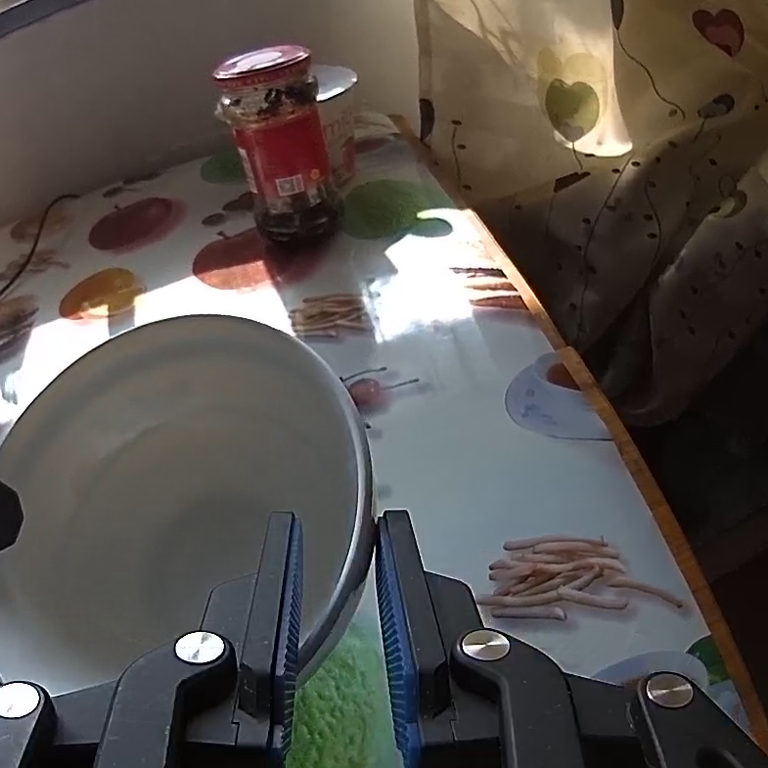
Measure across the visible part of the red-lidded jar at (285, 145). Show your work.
Physical size ≈ 5.6 cm
Edge pixels: (240, 154), (324, 138)
Size in the image = sqrt((324 - 240)^2 + (154 - 138)^2) = 86 px
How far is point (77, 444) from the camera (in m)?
0.161
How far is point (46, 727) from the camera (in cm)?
6.1
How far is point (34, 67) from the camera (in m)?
0.505
